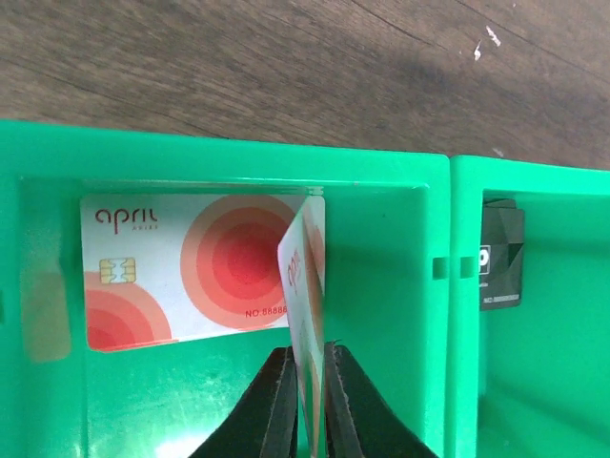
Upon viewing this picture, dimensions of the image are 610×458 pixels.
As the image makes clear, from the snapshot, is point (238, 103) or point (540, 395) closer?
point (238, 103)

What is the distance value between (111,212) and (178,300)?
39 millimetres

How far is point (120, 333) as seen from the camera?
0.430 feet

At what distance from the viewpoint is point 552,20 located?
25.2 cm

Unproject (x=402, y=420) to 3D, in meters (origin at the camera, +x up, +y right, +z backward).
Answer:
(-0.063, 0.032, -0.125)

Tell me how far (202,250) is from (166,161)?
0.196 ft

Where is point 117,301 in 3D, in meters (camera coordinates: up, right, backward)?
(-0.024, -0.067, -0.130)

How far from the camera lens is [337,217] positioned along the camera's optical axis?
162 millimetres

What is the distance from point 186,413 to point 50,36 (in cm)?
15.8

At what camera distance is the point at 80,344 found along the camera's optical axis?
140 mm

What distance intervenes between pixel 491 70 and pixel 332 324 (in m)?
0.186

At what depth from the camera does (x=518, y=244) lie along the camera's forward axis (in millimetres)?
203

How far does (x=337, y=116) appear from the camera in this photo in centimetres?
18.7

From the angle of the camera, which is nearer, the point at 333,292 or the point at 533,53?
the point at 333,292

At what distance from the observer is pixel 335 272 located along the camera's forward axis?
16.4 centimetres

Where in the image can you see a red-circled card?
(303, 278)

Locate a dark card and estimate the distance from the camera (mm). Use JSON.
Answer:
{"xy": [502, 253], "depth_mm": 198}

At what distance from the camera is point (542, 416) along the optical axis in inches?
8.06

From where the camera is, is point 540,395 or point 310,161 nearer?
point 310,161

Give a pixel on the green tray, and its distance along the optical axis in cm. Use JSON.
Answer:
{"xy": [381, 167], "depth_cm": 10.7}
